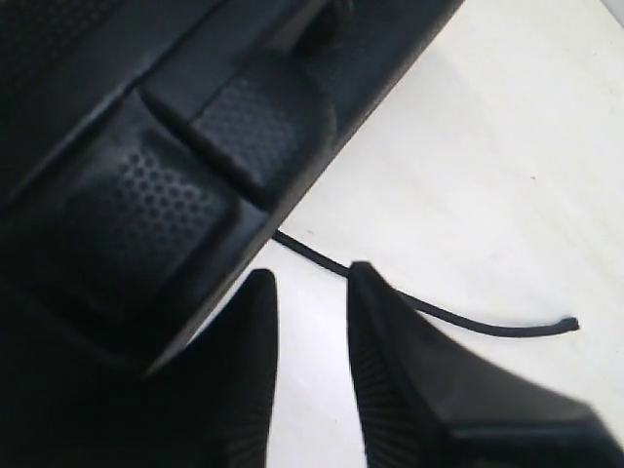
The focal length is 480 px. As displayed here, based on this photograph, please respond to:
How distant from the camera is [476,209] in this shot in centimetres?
36.0

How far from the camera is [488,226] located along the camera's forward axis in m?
0.360

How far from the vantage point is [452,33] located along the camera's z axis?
389 millimetres

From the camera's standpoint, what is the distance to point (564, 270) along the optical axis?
1.232ft

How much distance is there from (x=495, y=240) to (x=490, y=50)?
6.27 inches

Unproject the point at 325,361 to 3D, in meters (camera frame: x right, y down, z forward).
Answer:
(0.009, 0.093, 0.307)

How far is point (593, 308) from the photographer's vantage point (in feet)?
1.242

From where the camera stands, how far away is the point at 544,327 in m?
0.359

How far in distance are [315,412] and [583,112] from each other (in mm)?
335

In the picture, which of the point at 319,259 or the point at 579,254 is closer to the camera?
the point at 319,259

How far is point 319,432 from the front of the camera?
0.978ft

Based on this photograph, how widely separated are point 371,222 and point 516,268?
119mm

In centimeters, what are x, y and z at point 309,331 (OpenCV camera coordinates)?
(-0.1, 7.4, 30.8)

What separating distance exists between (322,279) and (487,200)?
0.145m

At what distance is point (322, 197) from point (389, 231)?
53mm

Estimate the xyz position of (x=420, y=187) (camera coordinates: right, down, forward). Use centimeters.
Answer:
(8.0, -2.1, 34.9)

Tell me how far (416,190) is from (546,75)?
17.2 centimetres

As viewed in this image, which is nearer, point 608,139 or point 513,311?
point 513,311

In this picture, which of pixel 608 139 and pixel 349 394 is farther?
pixel 608 139

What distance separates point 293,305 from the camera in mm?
308

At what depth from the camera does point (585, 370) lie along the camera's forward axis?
0.365 meters
